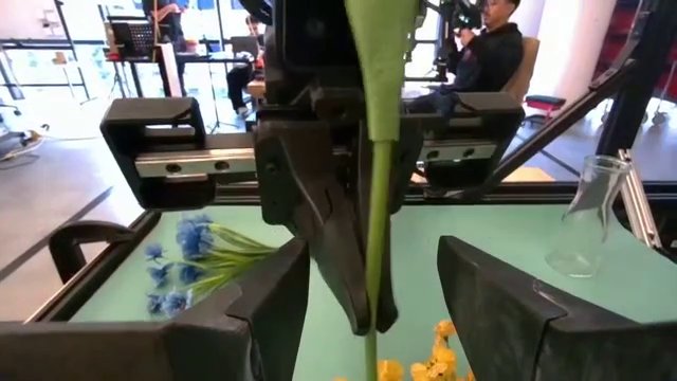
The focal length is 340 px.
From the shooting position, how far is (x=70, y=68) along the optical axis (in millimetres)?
3756

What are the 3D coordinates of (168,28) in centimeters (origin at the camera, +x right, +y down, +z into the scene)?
(-168.9, -161.4, 330.7)

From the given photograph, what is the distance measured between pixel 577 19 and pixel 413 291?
422.7 centimetres

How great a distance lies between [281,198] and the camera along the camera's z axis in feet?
0.50

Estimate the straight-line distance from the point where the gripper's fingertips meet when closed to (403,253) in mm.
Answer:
359

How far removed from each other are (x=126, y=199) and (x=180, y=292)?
233.7 centimetres

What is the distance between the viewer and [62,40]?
363.7 cm

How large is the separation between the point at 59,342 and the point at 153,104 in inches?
4.73

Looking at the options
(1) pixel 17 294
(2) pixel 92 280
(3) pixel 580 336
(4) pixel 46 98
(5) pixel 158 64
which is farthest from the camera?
(4) pixel 46 98

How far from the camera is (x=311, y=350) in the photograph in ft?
1.06

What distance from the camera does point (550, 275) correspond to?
0.42 metres

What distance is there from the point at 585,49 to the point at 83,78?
17.896 feet

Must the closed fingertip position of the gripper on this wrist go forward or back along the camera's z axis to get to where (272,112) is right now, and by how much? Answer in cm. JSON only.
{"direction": "forward", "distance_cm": 3.6}

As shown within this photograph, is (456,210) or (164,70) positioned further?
(164,70)

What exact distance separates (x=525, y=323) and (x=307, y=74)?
0.413 feet

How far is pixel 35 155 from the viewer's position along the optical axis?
9.769 ft

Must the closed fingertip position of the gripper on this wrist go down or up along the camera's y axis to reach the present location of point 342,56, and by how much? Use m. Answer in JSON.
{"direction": "up", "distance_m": 0.079}

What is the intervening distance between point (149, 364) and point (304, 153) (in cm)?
10.5

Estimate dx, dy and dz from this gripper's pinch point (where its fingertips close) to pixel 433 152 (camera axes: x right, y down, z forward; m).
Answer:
(0.034, -0.039, 0.058)

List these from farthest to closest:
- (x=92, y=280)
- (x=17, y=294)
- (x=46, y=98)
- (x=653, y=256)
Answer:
1. (x=46, y=98)
2. (x=17, y=294)
3. (x=653, y=256)
4. (x=92, y=280)

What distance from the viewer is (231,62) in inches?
142.19

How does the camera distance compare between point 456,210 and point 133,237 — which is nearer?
point 133,237

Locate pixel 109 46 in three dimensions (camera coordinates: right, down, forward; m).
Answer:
(-2.269, -1.441, 3.306)

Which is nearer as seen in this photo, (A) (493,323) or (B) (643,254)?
(A) (493,323)

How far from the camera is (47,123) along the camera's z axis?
11.652ft

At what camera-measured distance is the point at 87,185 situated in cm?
249.1

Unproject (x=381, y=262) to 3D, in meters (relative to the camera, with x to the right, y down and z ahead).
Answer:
(0.013, 0.023, 0.114)
